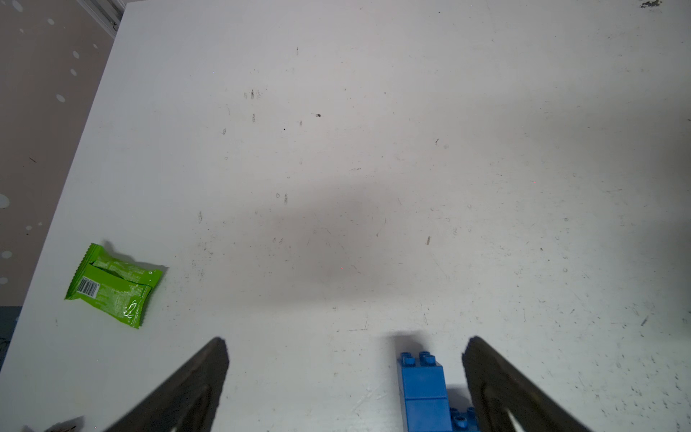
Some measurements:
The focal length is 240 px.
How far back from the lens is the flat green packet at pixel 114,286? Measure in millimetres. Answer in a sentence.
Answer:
It's roughly 239 millimetres from the lens.
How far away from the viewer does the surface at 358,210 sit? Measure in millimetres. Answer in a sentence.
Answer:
I'd say 261 millimetres.
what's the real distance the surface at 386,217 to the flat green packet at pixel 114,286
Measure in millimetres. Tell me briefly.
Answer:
Just about 280 millimetres.
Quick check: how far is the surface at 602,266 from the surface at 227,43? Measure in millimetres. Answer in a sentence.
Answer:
It's about 518 millimetres.
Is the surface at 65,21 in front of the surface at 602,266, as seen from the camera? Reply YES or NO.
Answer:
NO
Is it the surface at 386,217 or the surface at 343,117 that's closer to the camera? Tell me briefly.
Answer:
The surface at 386,217.
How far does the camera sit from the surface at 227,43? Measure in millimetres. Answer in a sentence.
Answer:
Its depth is about 360 millimetres.
